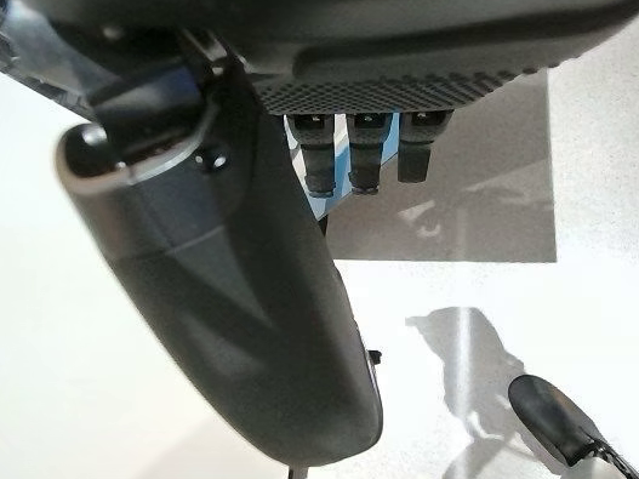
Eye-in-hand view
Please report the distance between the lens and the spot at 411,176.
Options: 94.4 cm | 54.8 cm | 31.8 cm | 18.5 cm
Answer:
18.5 cm
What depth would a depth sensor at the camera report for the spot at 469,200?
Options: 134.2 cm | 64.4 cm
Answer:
64.4 cm
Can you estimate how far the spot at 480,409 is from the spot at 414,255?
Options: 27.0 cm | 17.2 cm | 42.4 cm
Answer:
27.0 cm
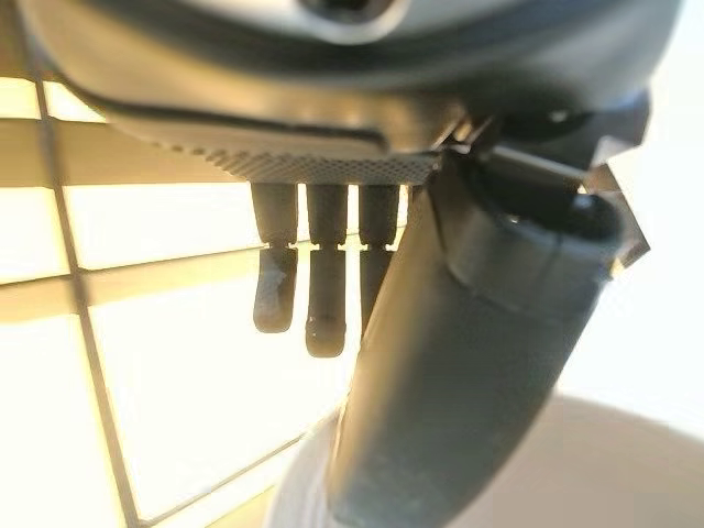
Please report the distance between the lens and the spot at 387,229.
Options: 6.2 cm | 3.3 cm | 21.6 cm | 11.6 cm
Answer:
11.6 cm
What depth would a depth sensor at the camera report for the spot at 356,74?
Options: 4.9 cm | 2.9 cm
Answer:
4.9 cm
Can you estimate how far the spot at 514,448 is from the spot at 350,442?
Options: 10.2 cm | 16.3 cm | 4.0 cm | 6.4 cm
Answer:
4.0 cm
